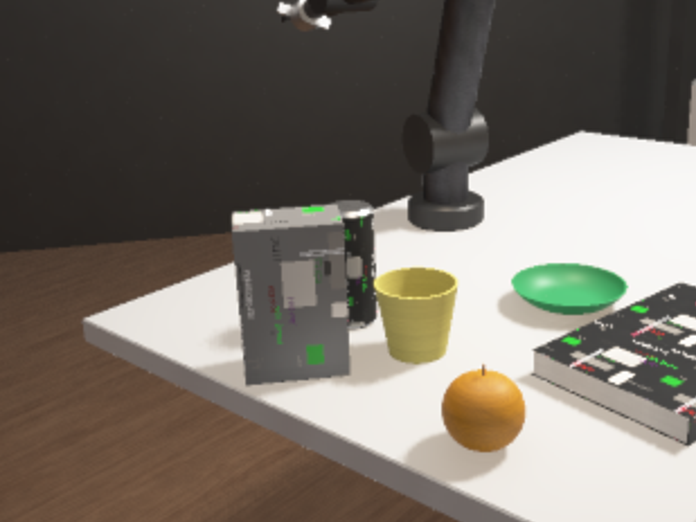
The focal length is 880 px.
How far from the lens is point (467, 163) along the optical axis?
4.142 feet

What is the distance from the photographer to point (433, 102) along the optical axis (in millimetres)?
1213

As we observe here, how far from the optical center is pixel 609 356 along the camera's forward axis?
823 millimetres

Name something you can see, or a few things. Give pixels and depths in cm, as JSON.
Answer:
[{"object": "cup", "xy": [417, 318], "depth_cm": 85.8}, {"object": "book", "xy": [683, 358], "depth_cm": 81.2}, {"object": "bowl", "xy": [568, 289], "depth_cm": 103.5}, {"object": "box", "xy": [291, 293], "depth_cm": 83.2}]

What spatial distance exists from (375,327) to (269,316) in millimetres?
171

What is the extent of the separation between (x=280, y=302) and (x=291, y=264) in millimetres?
40

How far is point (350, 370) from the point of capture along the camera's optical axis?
867 mm

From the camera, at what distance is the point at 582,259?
1133 millimetres

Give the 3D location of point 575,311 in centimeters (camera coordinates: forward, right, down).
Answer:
(94.6, 24.5, 5.4)

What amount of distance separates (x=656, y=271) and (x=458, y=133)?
329mm

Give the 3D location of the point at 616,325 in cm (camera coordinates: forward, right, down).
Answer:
(88.6, 27.0, 6.4)

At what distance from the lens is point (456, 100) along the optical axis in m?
1.195

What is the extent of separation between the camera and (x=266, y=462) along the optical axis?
2.286 m

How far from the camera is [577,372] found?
0.806 metres
